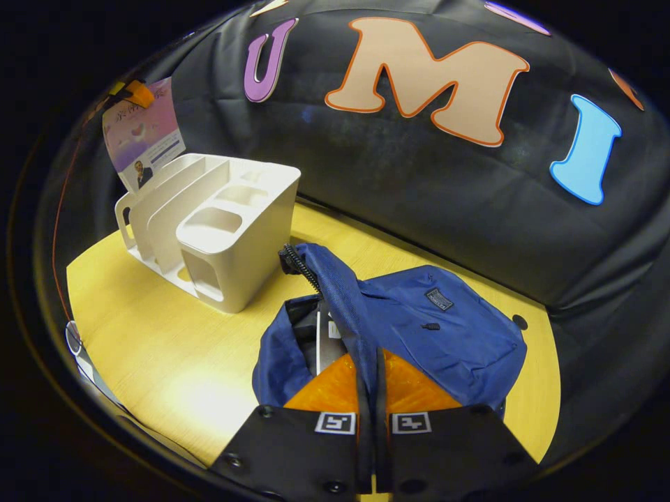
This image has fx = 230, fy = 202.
(1) Any idea how far the surface at [375, 355] is from the surface at [384, 93]?
(A) 14 centimetres
(B) 85 centimetres
(C) 25 centimetres
(D) 46 centimetres
Solution: (D) 46 centimetres
(2) Any idea how far the surface at [371, 118] is from the surface at [540, 193]?
(A) 86 centimetres
(B) 39 centimetres
(C) 127 centimetres
(D) 58 centimetres
Solution: (B) 39 centimetres
(3) Any idea how far the surface at [356, 401] is from the surface at [230, 351]?
(A) 57 centimetres
(B) 263 centimetres
(C) 122 centimetres
(D) 26 centimetres
Solution: (D) 26 centimetres
(4) Which is farther from the spot the photo was taken from, the surface at [540, 193] or the surface at [375, 355]?
(A) the surface at [540, 193]
(B) the surface at [375, 355]
Solution: (A) the surface at [540, 193]
(5) How far away does the surface at [230, 351] sit from the point where this was shot?
(A) 27 centimetres
(B) 51 centimetres
(C) 7 centimetres
(D) 14 centimetres
Solution: (A) 27 centimetres
(6) In this picture, how far from the camera is the surface at [371, 118]?
(A) 37 centimetres
(B) 55 centimetres
Solution: (A) 37 centimetres
(7) Looking at this photo, is the surface at [412, 392] or the surface at [384, 93] farther from where the picture was taken?
(A) the surface at [384, 93]
(B) the surface at [412, 392]
Solution: (A) the surface at [384, 93]
(8) Along the viewing direction, how far away is the surface at [356, 401]?
(A) 2 centimetres
(B) 16 centimetres
(C) 4 centimetres
(D) 8 centimetres
Solution: (D) 8 centimetres
